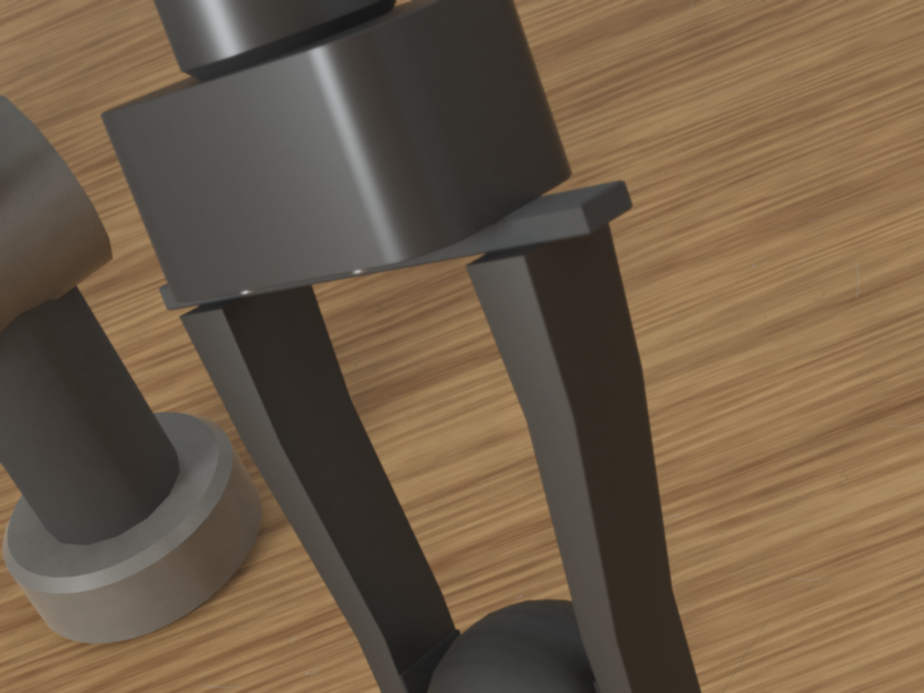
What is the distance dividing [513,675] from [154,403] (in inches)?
16.57

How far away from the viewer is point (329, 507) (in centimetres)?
41.3

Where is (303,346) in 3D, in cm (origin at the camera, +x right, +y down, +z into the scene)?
(-3.6, 0.0, 41.6)

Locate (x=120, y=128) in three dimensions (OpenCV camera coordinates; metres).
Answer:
(-0.070, -0.045, 0.376)

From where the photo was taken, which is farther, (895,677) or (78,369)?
(78,369)

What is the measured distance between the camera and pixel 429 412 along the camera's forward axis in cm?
70.8

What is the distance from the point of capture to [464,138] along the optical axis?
0.344 metres

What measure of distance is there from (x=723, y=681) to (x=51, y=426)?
243mm

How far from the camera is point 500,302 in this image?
1.143ft

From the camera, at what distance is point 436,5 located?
0.342 m

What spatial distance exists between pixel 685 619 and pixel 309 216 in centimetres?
27.1

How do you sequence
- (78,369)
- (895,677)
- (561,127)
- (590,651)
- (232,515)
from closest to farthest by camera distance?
(590,651)
(895,677)
(78,369)
(232,515)
(561,127)

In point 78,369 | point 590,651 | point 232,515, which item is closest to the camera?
point 590,651

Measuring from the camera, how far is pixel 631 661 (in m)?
0.372

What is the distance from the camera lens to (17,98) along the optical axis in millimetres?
1085

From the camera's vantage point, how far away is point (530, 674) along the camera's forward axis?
0.386 meters

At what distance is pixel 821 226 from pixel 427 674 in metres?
0.346

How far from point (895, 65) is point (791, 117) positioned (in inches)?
1.97

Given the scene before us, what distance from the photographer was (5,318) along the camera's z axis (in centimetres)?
59.9

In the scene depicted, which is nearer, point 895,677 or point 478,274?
point 478,274

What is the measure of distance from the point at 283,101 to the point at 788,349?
35.6 centimetres

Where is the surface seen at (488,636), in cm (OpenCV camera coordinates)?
(0.6, 6.3, 39.8)

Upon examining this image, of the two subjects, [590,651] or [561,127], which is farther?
[561,127]
